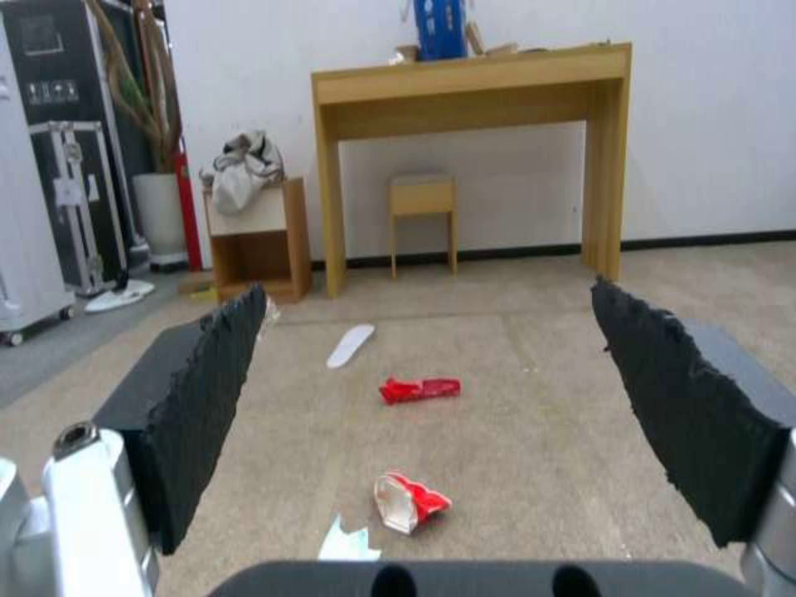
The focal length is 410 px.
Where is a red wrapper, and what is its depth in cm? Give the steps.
Pixel: (419, 387)
Edge pixels: (380, 390), (460, 390)
Apparent size = 460 - 380 = 80 px
Real size ≈ 22.9 cm
Distance = focal length · real size / apparent size = 410 · 22.9 / 80 = 117.4 cm
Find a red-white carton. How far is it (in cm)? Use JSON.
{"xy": [408, 499], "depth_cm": 76.7}
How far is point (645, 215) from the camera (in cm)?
222.4
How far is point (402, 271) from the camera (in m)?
2.268
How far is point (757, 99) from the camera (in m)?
2.077
